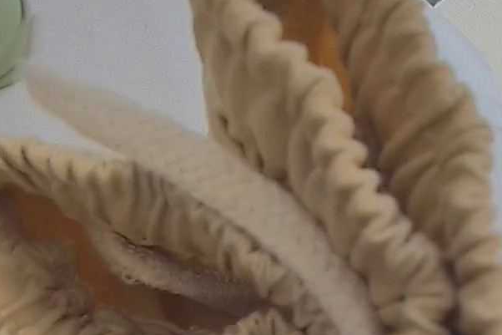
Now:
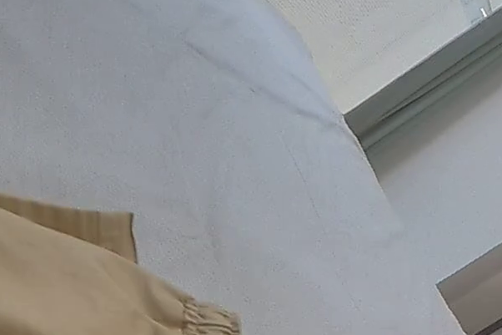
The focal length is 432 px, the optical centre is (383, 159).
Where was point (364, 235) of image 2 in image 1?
out of view
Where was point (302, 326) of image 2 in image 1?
out of view
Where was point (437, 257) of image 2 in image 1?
out of view
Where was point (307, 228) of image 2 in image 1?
out of view
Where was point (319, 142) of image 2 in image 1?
out of view
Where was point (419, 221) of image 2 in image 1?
out of view
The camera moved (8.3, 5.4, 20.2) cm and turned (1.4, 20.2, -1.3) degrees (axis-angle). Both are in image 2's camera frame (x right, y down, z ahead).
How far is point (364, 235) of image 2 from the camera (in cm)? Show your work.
Match in image 1: out of view, so can't triangulate
Estimated depth ≈ 74.1 cm
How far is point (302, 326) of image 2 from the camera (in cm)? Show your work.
Match in image 1: out of view, so can't triangulate
Estimated depth ≈ 37.8 cm
